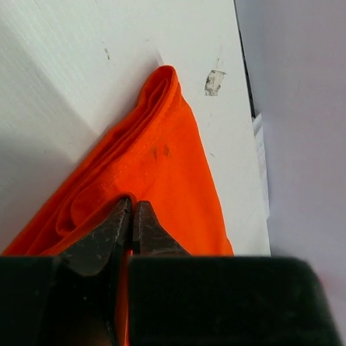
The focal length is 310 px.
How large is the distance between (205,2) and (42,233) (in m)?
0.183

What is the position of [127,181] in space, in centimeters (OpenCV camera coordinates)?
(-2.6, 0.5, 17.6)

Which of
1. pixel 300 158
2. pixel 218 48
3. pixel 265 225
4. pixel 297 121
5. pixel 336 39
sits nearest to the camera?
pixel 218 48

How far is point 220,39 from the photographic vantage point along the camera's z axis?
0.244m

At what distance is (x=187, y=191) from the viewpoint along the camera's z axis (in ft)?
0.816

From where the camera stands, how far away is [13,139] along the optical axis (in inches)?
4.76

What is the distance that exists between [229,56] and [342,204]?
359 mm

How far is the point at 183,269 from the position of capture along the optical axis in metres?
0.034

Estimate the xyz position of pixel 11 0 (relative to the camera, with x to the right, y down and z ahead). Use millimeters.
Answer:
(-59, -63, 105)

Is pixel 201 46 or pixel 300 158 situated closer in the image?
pixel 201 46

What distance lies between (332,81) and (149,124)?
0.777ft

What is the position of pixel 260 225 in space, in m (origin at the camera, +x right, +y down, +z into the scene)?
(0.160, 0.097, 0.576)

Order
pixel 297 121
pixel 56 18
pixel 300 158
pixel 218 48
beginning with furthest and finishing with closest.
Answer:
pixel 300 158, pixel 297 121, pixel 218 48, pixel 56 18

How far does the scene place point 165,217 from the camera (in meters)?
0.229

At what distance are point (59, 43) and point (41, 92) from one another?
23 mm

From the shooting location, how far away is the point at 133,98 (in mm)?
177

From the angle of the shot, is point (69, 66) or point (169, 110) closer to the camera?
point (69, 66)

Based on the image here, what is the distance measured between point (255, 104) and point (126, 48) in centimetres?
28.6

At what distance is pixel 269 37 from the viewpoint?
0.310m

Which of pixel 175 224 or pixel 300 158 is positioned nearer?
pixel 175 224

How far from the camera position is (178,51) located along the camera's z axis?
0.201m

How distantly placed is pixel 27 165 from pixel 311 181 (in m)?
0.464

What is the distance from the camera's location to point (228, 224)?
0.402 metres
